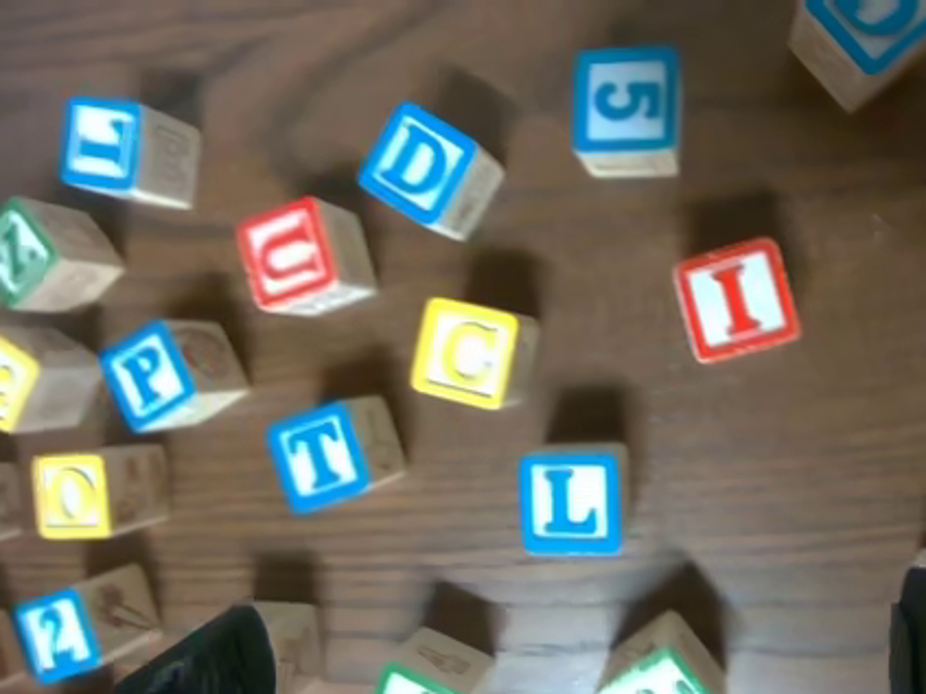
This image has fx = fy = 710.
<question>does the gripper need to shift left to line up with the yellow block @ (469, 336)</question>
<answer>Yep</answer>
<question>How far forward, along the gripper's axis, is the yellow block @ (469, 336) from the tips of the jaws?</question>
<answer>About 134 millimeters</answer>
